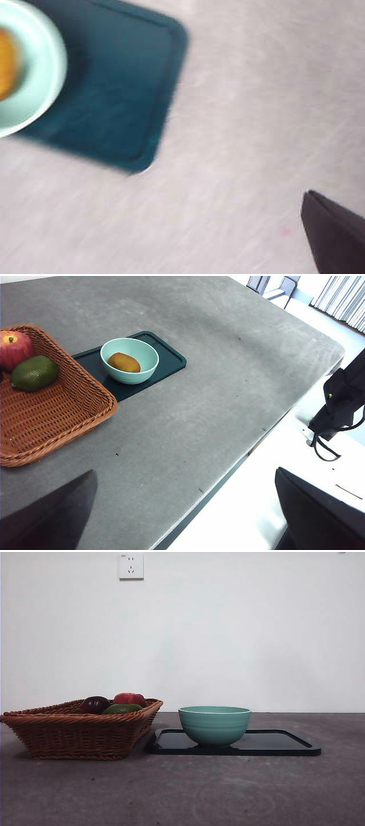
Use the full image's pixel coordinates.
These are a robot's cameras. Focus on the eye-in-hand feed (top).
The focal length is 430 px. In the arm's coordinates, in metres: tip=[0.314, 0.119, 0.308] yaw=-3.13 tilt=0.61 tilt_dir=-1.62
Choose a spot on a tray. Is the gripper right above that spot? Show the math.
Tray: pixel (119, 86)
Going straight down, the gripper lands at: (127, 206)
Offset right in the picture ≈ -0.012 m
Offset up in the picture ≈ 0.113 m
Picture right, in the arm's axes = (cos(yaw), sin(yaw)) = (cos(-3.13), sin(-3.13)) = (-1.000, -0.012)
Picture up, in the arm's axes = (-sin(yaw), cos(yaw)) = (0.012, -1.000)
Move = offset right × picture right + offset up × picture up = -0.012 × (-1.000, -0.012) + 0.113 × (0.012, -1.000) = (0.013, -0.113) m
New position = tip + move = (0.314, 0.119) + (0.013, -0.113) = (0.327, 0.006) m
Distance to move = √(0.013² + (-0.113)²) = 0.114 m
Lined up (within 0.02 m)? 0.114 ≥ 0.02, so no
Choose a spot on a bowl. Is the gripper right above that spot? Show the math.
Bowl: pixel (40, 75)
Going straight down, the gripper lands at: (127, 206)
Offset right in the picture ≈ -0.082 m
Offset up in the picture ≈ 0.112 m
Picture right, in the arm's axes = (cos(yaw), sin(yaw)) = (cos(-3.13), sin(-3.13)) = (-1.000, -0.012)
Picture up, in the arm's axes = (-sin(yaw), cos(yaw)) = (0.012, -1.000)
Move = offset right × picture right + offset up × picture up = -0.082 × (-1.000, -0.012) + 0.112 × (0.012, -1.000) = (0.083, -0.111) m
New position = tip + move = (0.314, 0.119) + (0.083, -0.111) = (0.397, 0.008) m
Distance to move = √(0.083² + (-0.111)²) = 0.139 m
Lined up (within 0.02 m)? 0.139 ≥ 0.02, so no
